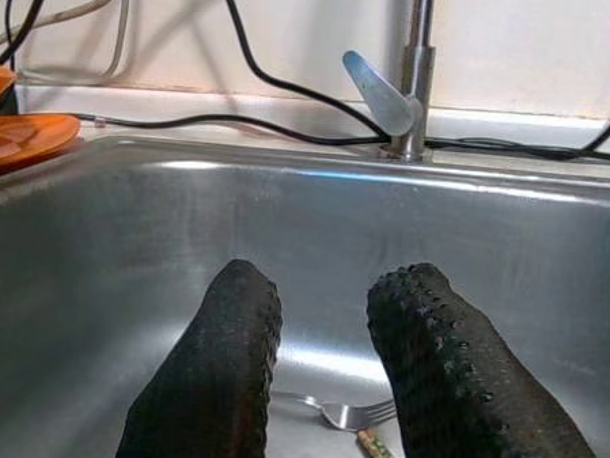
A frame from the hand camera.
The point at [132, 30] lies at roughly 0.546 metres from the camera.
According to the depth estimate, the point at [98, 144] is 0.465 metres from the camera.
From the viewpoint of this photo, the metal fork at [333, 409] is 0.422 metres away.
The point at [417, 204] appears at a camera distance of 0.420 metres.
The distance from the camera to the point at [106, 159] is 0.433 metres.
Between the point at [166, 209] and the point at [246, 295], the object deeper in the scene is the point at [166, 209].
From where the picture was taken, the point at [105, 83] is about 0.574 metres away.
